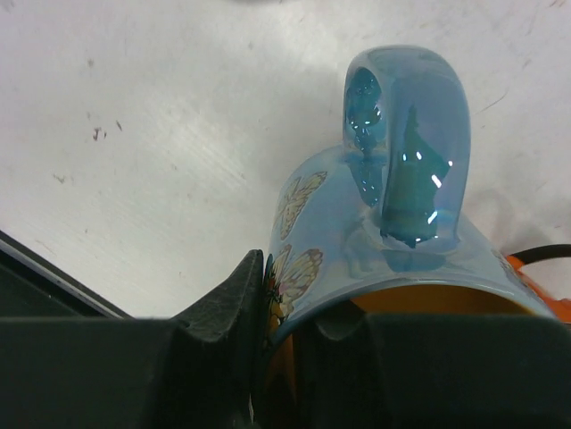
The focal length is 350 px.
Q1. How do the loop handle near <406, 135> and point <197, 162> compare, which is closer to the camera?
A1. loop handle near <406, 135>

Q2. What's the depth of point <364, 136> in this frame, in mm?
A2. 137

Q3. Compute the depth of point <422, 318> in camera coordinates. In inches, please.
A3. 1.3

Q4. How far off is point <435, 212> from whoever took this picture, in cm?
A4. 9.1

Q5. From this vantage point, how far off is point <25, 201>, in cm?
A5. 24.4

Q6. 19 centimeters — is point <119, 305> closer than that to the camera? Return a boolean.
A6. False

